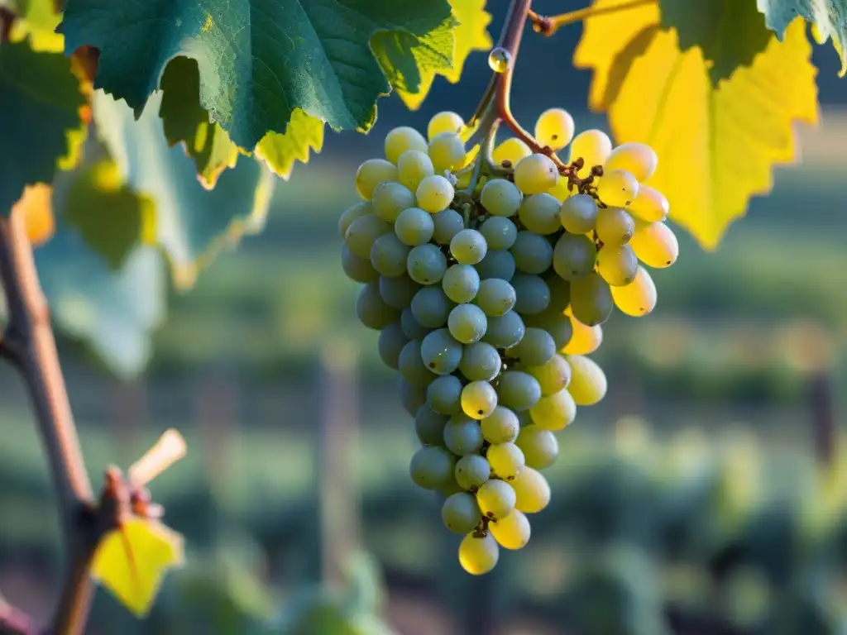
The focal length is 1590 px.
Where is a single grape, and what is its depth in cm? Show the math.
Location: (592, 298)
Opposite edges: (589, 274), (595, 325)
Size in the image = √((595 − 589)² + (325 − 274)²) = 51 px
Real size ≈ 1.8 cm
Depth = focal length × real size / size in the image = 1590 × 1.8 / 51 = 56.1 cm
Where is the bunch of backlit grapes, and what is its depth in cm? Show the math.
Location: (498, 302)
Opposite edges: (467, 569), (545, 112)
Size in the image = √((545 − 467)² + (569 − 112)²) = 464 px
Real size ≈ 16.5 cm
Depth = focal length × real size / size in the image = 1590 × 16.5 / 464 = 56.5 cm
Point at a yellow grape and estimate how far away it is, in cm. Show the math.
Location: (636, 294)
Opposite edges: (622, 312), (651, 278)
Size in the image = √((651 − 622)² + (312 − 278)²) = 45 px
Real size ≈ 1.6 cm
Depth = focal length × real size / size in the image = 1590 × 1.6 / 45 = 56.5 cm
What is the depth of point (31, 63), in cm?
70.5
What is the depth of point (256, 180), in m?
0.743
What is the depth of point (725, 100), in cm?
69.1
